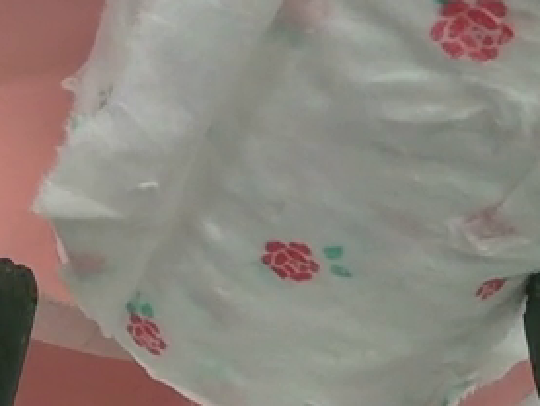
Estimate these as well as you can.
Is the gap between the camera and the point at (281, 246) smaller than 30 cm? yes
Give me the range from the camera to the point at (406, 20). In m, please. 0.100 m
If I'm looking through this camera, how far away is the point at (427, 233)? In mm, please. 118 mm
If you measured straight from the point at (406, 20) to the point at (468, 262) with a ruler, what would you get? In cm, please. 4.0 cm
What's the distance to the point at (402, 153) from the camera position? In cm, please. 11.0 cm
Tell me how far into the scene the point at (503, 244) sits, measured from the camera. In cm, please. 12.0 cm
